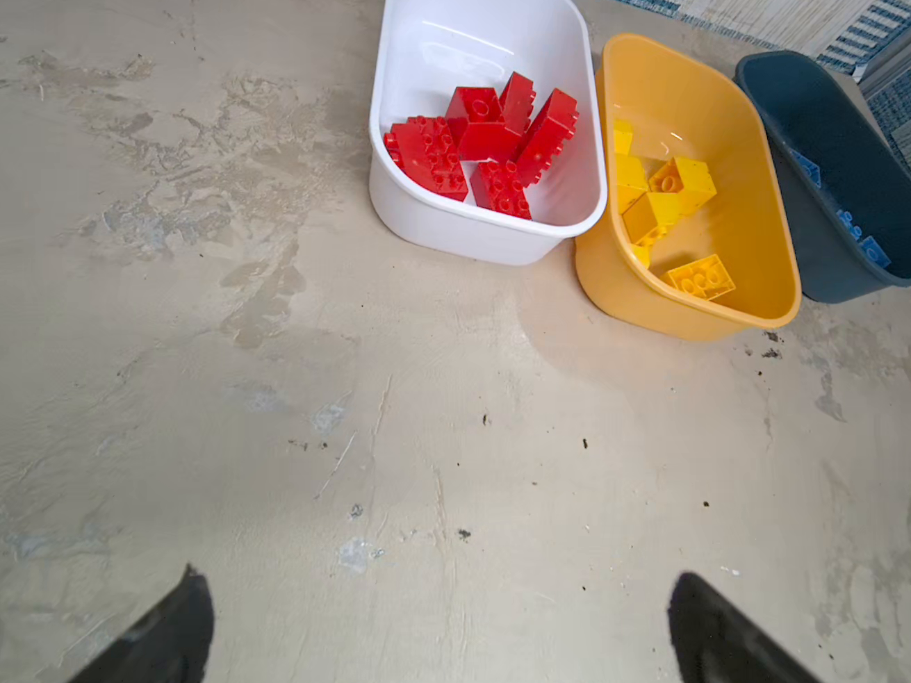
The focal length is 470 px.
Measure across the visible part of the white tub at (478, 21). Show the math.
Physical span ~ 17.2 cm
Edges: (374, 86), (598, 117)
Apparent span = sqrt((598 - 374)**2 + (117 - 86)**2) = 226 px
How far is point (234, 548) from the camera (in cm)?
23.2
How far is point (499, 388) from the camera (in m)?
0.310
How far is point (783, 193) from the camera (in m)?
0.424
